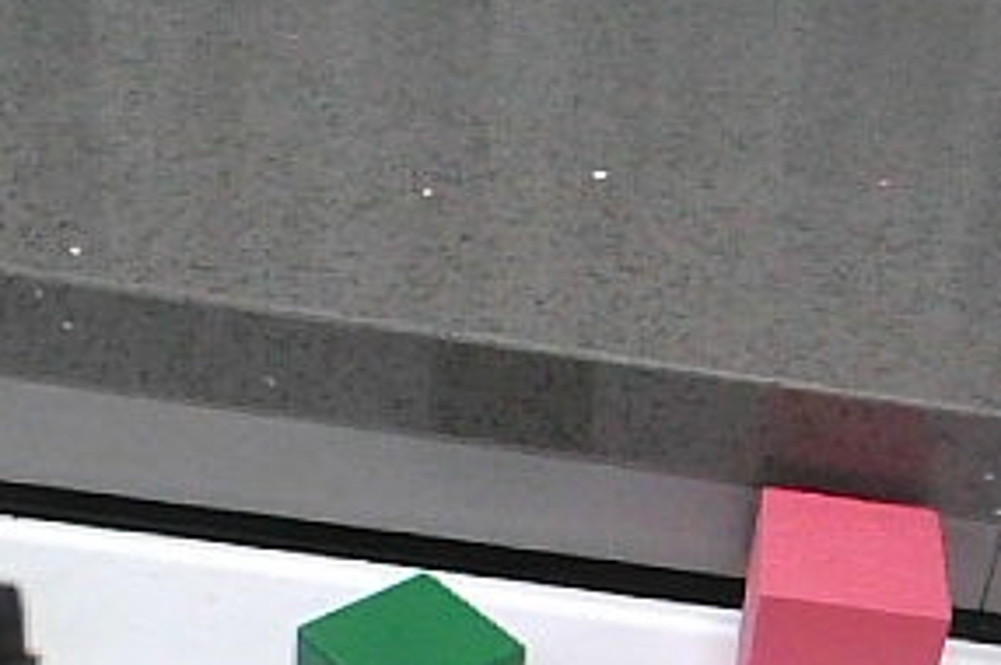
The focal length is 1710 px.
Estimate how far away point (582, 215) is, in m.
0.660
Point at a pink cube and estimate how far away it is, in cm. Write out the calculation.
Pixel: (845, 624)
Edges: (747, 614), (944, 640)
Apparent size = √((944 − 747)² + (640 − 614)²) = 199 px
Real size ≈ 6.1 cm
Depth = focal length × real size / apparent size = 1710 × 6.1 / 199 = 52.4 cm
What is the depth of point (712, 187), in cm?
70.5
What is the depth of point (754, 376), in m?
0.568
